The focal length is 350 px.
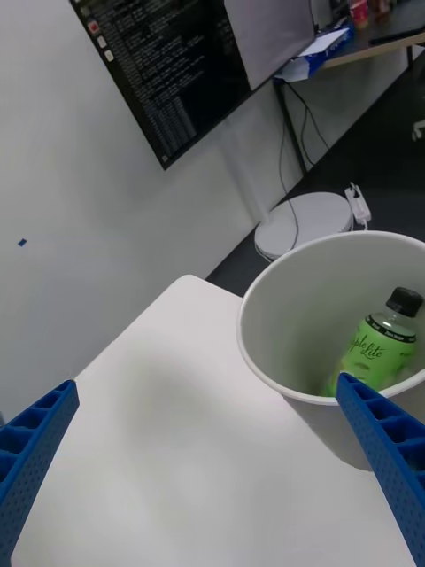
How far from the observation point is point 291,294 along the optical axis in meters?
0.433

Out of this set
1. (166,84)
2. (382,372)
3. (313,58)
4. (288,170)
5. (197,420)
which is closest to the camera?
(382,372)

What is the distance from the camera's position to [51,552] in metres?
0.532

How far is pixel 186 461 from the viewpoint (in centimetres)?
54.0

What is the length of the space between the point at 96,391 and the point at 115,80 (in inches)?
38.83

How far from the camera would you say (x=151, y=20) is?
1.162 metres

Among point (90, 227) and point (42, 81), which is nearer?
point (42, 81)

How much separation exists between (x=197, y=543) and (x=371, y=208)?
5.980 ft

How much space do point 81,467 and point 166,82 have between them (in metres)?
1.245

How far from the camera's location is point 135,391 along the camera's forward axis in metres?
0.695

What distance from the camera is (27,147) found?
1324 millimetres

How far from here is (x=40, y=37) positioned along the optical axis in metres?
1.259

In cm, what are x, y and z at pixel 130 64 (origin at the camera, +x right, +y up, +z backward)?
(-26.4, 74.5, -115.3)

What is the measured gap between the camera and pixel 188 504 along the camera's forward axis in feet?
1.614

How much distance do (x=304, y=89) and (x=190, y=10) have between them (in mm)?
1124

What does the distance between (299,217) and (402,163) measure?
0.682 meters

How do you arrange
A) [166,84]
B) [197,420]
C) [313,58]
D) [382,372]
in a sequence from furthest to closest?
[313,58]
[166,84]
[197,420]
[382,372]

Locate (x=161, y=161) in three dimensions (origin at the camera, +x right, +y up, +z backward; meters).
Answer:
(-0.183, 0.476, -1.327)

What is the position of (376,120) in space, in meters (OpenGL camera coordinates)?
(1.213, 1.206, -2.495)

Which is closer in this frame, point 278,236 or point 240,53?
point 240,53

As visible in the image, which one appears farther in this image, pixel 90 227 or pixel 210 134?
pixel 210 134

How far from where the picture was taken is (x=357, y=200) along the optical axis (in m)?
1.885

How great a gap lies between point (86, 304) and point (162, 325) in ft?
3.133
